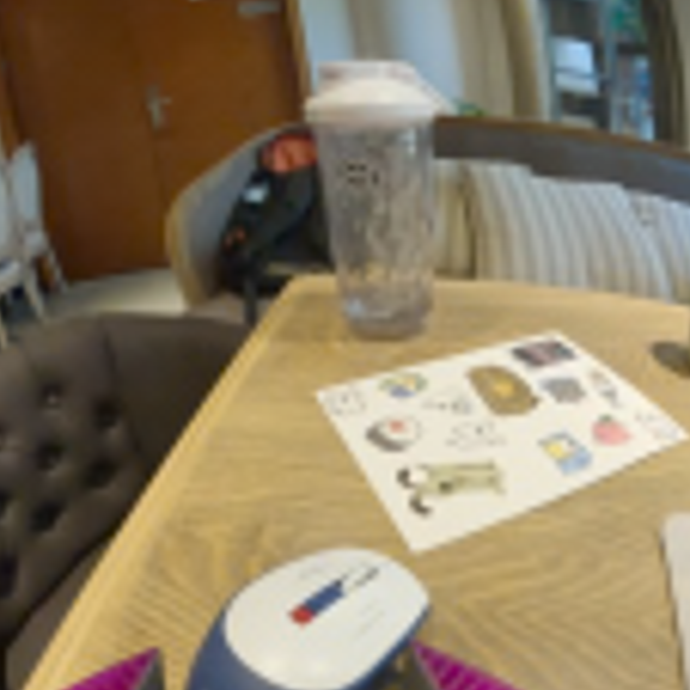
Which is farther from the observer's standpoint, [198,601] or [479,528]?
[479,528]

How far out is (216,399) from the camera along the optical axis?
14.86 inches

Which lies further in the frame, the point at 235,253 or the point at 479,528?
the point at 235,253

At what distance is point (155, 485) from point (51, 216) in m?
3.333

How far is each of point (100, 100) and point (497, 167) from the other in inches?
99.16

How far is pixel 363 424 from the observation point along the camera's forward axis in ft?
1.099

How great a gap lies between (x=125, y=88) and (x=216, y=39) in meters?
0.602

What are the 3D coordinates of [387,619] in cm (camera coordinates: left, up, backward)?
(-1.7, -9.2, -16.6)

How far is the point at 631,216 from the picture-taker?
1.146 metres

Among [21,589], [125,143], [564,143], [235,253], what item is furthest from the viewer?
[125,143]

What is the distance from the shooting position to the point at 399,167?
36.2cm

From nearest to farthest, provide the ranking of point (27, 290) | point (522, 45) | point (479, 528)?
point (479, 528)
point (522, 45)
point (27, 290)

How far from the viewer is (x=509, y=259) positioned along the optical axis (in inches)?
41.97

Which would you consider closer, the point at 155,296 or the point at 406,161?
the point at 406,161

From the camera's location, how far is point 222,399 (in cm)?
37.6

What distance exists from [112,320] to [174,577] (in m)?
0.520

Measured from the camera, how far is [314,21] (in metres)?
2.467

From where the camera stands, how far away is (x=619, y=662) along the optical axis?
0.175 metres

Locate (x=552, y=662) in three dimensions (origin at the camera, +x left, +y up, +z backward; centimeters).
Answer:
(-9.2, -12.4, -18.1)

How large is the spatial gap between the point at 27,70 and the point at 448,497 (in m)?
3.577

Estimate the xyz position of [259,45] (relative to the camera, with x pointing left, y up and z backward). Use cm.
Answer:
(39.8, 170.1, -261.4)

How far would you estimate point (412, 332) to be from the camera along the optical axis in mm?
431

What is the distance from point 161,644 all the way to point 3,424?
1.521ft
